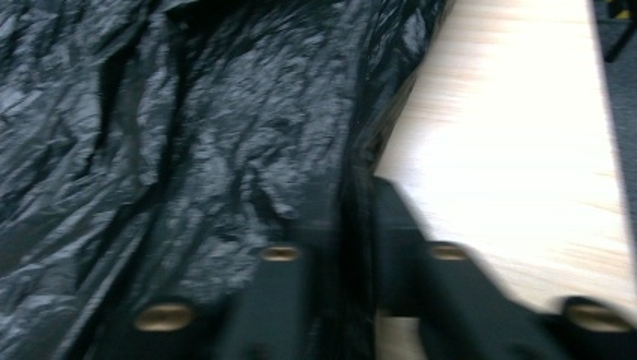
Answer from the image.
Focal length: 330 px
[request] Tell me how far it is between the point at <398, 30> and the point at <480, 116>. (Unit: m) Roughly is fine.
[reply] roughly 0.05 meters
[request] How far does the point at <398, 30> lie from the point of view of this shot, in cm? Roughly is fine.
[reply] roughly 14 centimeters
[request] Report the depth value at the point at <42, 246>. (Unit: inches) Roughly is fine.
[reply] roughly 4 inches
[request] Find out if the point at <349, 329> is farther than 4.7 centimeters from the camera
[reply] yes
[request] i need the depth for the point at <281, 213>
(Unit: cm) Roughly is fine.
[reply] roughly 9 centimeters
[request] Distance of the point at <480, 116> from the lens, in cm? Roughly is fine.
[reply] roughly 13 centimeters
